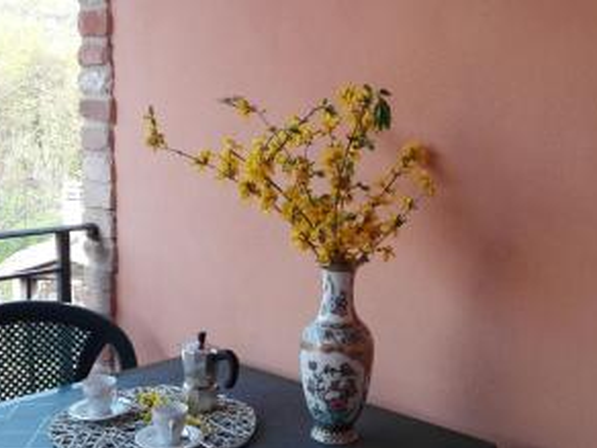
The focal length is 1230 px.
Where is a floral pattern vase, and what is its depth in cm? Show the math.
Location: (336, 361)
Edges: (334, 442), (338, 266)
Apparent span = sqrt((338 - 334)^2 + (442 - 266)^2) = 176 px
True span: about 30.5 cm
Depth = focal length * true span / apparent span = 1230 * 30.5 / 176 = 213.2 cm
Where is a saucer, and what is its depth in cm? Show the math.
Location: (158, 446)
Edges: (135, 440), (203, 438)
Apparent span = sqrt((203 - 135)^2 + (440 - 438)^2) = 68 px
True span: about 11.8 cm
Depth = focal length * true span / apparent span = 1230 * 11.8 / 68 = 213.4 cm
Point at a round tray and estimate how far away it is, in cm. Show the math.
Location: (125, 426)
Edges: (52, 440), (256, 426)
Apparent span = sqrt((256 - 52)^2 + (440 - 426)^2) = 204 px
True span: about 36.5 cm
Depth = focal length * true span / apparent span = 1230 * 36.5 / 204 = 220.1 cm
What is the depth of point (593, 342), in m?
2.10
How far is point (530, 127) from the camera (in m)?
2.12
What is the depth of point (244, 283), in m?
2.66
